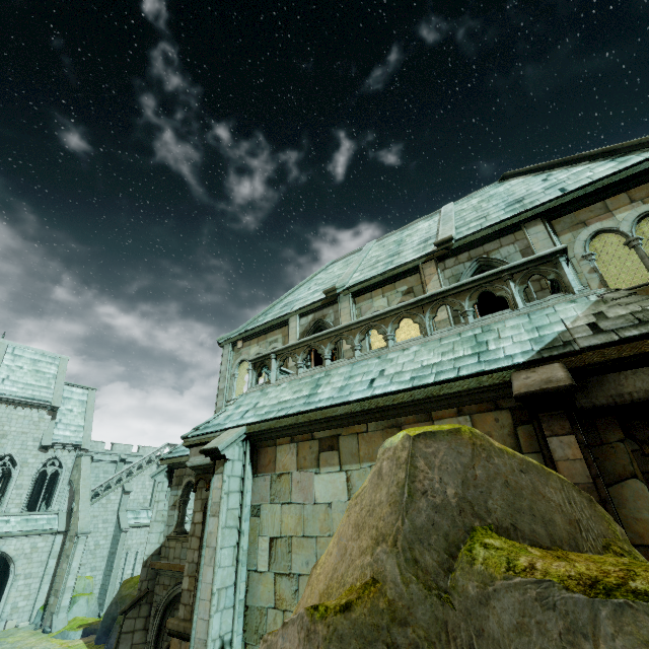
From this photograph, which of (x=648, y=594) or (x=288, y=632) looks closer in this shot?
(x=648, y=594)

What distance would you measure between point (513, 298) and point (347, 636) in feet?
21.3

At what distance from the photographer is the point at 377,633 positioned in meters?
2.68

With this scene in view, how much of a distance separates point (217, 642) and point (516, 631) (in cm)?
662

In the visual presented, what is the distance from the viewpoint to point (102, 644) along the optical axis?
64.5ft

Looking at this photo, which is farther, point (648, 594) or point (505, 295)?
point (505, 295)

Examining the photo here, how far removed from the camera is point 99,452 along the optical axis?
33906 millimetres

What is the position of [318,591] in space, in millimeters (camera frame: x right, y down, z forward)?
(-69, 3282, 3986)

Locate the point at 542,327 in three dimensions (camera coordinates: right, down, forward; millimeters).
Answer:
(3943, 46, 5883)

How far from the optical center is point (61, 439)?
2914 centimetres

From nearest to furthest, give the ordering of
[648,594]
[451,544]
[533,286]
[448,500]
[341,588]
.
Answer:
[648,594] < [451,544] < [448,500] < [341,588] < [533,286]

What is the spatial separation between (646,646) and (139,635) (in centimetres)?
1497

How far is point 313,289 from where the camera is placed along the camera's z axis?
54.7 ft

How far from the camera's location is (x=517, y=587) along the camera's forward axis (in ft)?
7.58

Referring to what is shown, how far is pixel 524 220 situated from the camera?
378 inches

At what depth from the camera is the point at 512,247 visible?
963 centimetres

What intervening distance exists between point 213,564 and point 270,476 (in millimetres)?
1985

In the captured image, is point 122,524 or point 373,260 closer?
point 373,260

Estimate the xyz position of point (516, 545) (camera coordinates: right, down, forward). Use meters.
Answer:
(1.66, 1.91, 2.81)

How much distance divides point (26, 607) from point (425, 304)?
3651 cm

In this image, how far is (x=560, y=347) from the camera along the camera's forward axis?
5.09 meters

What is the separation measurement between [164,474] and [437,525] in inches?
528

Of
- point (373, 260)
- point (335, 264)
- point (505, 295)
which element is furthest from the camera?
point (335, 264)
